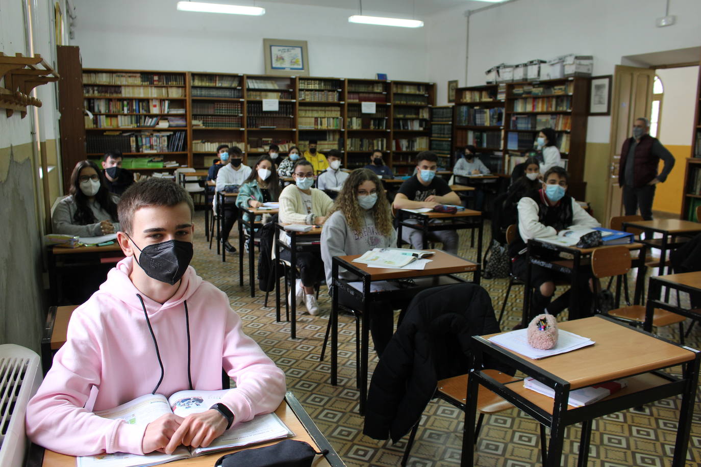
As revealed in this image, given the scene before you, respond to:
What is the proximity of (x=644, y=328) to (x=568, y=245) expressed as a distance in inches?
31.6

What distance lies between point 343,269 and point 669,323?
1.88m

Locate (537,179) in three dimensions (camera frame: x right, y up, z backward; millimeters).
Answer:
(2015, 584, -5793)

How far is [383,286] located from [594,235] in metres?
1.56

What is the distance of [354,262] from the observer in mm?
2871

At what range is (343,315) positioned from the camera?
430cm

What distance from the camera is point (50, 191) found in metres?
4.52

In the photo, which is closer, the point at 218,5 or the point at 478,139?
the point at 218,5

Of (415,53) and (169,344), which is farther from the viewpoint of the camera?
(415,53)

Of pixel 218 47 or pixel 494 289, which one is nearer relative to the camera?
pixel 494 289

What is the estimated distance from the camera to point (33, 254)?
281cm

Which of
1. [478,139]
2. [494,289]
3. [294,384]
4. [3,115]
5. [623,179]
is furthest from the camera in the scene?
[478,139]

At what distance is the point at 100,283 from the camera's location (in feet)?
11.1

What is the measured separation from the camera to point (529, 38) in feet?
30.0

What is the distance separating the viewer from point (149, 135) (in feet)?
31.9

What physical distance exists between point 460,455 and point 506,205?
117 inches

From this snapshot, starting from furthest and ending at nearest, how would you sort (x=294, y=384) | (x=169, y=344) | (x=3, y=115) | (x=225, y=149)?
(x=225, y=149) > (x=294, y=384) > (x=3, y=115) > (x=169, y=344)

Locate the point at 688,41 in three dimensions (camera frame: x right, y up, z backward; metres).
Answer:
(4.23, 2.41, -6.75)

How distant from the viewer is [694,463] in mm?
2369

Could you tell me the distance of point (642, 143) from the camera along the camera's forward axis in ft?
22.8

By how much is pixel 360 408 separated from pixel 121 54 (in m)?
8.91

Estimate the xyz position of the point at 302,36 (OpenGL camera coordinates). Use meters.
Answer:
(-0.95, 3.92, -10.71)

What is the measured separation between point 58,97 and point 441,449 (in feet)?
16.8
